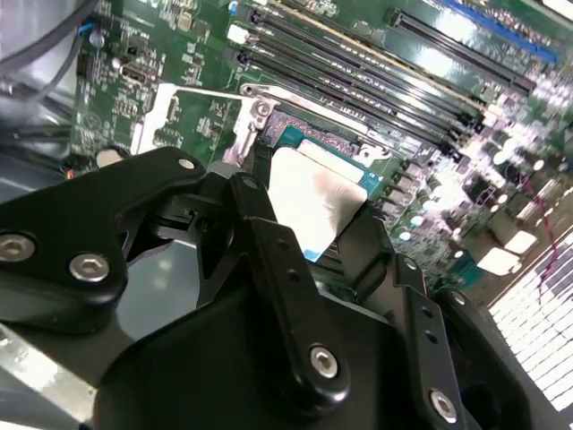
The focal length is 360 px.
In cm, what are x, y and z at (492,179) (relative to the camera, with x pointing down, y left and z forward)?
(-2.3, -14.0, 23.7)

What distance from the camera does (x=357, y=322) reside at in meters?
0.09

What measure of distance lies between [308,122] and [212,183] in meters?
0.12

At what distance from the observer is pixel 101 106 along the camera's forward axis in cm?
21.9

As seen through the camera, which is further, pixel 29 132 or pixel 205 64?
pixel 29 132

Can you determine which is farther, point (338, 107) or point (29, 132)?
point (29, 132)

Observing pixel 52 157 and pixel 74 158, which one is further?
pixel 52 157

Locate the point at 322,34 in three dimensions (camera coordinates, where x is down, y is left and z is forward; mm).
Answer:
(-97, -20, 191)

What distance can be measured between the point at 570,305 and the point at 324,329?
8.30 inches

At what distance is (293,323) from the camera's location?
0.07 m

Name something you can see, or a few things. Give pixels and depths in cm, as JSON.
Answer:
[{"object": "cpu", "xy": [313, 198], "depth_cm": 14.6}]

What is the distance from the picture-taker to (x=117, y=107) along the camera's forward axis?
0.717 feet

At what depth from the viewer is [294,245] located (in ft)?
0.29

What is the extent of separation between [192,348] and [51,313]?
0.02 meters

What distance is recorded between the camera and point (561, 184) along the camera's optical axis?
0.731ft

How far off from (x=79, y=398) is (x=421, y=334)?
69mm

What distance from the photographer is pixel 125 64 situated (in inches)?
7.87

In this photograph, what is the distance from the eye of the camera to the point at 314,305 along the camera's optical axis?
0.07m
